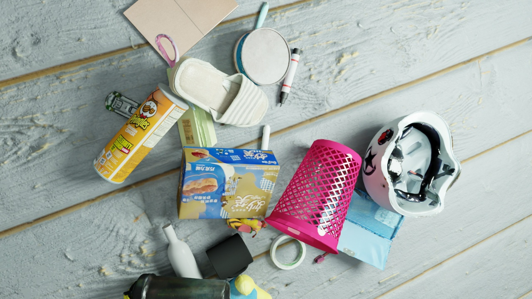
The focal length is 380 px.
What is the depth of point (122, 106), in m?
0.79
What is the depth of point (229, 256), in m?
0.87
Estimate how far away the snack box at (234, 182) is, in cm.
85.1
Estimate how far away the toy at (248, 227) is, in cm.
90.4
